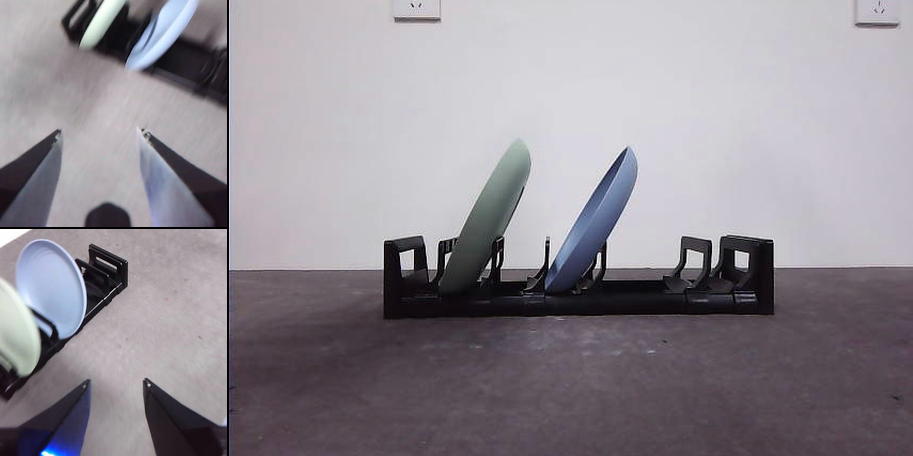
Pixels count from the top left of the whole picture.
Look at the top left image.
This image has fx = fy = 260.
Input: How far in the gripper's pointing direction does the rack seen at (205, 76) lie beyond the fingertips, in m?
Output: Approximately 0.384 meters.
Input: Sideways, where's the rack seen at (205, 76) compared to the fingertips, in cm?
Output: My estimate is 20.2 centimeters right.
